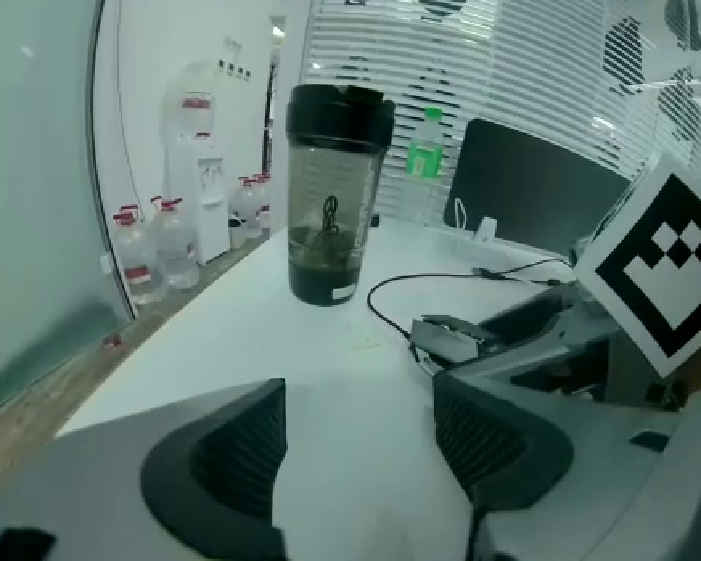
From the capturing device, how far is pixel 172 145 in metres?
1.126

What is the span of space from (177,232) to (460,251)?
1.434 m

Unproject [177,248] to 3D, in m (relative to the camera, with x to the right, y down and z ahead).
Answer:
(-1.001, -0.173, 1.231)

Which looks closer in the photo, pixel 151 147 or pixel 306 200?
pixel 306 200

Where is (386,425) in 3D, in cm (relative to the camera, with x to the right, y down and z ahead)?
(2.3, 9.3, 14.3)

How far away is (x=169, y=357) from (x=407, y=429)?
17.6 centimetres

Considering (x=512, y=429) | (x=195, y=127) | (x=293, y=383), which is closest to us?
(x=512, y=429)

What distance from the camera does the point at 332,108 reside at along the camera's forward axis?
0.461 ft

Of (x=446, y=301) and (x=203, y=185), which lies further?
(x=203, y=185)

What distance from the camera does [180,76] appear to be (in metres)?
0.967

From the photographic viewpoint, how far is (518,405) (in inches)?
2.04

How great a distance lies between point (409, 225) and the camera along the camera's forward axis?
0.499 m

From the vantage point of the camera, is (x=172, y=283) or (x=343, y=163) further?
(x=172, y=283)

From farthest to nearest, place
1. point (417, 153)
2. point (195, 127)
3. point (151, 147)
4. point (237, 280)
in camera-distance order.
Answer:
point (195, 127), point (151, 147), point (417, 153), point (237, 280)

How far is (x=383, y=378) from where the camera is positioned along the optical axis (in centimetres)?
17.5

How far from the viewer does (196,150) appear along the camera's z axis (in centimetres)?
116.1

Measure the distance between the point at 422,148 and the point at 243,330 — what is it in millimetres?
376

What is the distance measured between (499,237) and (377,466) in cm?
52.7

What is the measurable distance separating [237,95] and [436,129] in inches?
81.04

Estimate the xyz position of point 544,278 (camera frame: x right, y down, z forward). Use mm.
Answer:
(351, 2, 370)

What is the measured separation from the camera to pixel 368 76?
41.7 centimetres

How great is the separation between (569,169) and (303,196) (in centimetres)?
56.8

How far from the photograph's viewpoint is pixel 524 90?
0.371 meters
